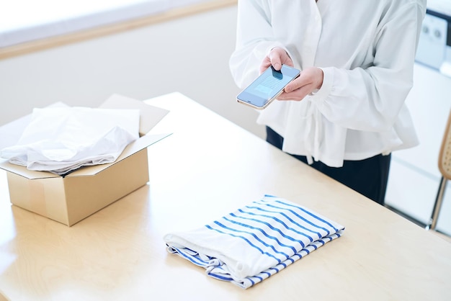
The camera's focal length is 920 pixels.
**Please tell me the depth of the black trousers at 351,171 as seen from the camera. Measure in feet.**
7.8

**What's the camera's distance to the smartphone at 267,86 in feet?**
6.7

**please estimate depth for point 91,14
Measure in feet.**
10.3

**How far is point 51,19 from where the picture was taken in feet?**
10.0

